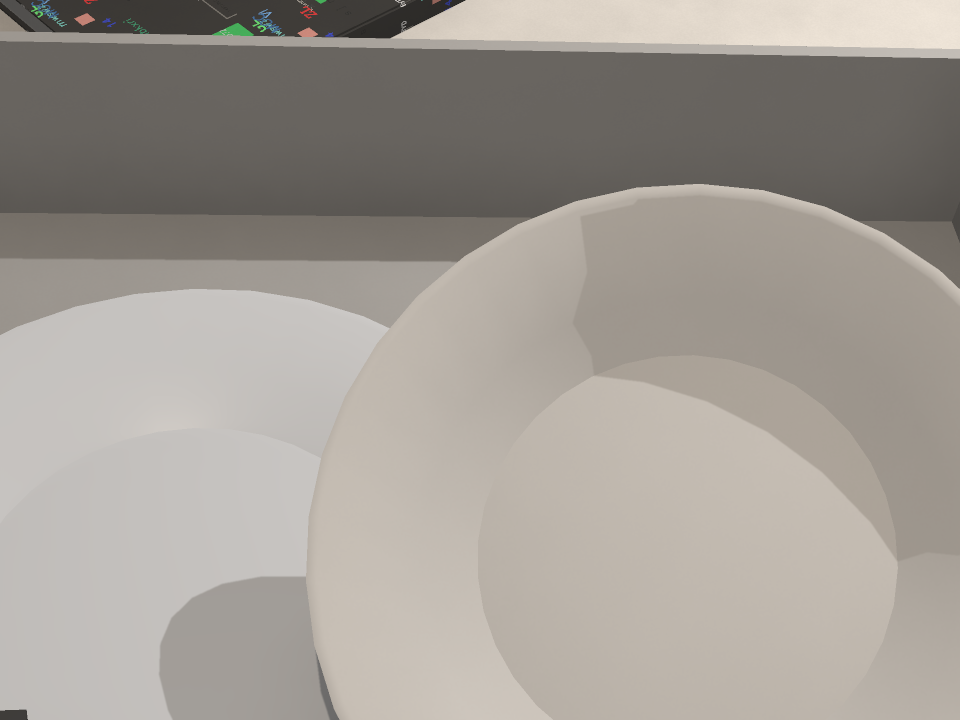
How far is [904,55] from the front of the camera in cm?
49.0

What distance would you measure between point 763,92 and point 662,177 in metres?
0.047

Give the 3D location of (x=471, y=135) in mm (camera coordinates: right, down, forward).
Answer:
(-3, -75, 504)

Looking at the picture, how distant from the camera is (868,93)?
500 mm

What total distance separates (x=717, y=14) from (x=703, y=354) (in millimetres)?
275

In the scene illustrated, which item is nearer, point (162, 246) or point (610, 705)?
point (610, 705)

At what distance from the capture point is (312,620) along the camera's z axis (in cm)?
37.4

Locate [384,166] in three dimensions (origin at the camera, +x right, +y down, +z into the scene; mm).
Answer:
(-32, -66, 513)

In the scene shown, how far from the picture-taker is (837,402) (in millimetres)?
386

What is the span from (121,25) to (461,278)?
25.0cm

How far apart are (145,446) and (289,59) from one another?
13.0 cm

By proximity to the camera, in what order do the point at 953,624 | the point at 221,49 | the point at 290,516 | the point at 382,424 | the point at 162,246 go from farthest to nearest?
1. the point at 162,246
2. the point at 221,49
3. the point at 290,516
4. the point at 382,424
5. the point at 953,624

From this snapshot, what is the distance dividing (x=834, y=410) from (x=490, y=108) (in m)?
0.170

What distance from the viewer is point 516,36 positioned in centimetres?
61.0

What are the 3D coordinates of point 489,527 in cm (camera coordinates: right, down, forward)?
(0.2, 4.4, 39.4)

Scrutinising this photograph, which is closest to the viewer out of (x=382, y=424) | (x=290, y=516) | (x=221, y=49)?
(x=382, y=424)

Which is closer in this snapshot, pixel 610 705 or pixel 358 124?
pixel 610 705

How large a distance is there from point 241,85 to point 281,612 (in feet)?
0.570

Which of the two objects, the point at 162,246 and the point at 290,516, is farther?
the point at 162,246

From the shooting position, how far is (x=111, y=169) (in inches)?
19.98

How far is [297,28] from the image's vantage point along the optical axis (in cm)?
58.3

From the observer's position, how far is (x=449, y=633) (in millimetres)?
383

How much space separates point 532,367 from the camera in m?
0.400
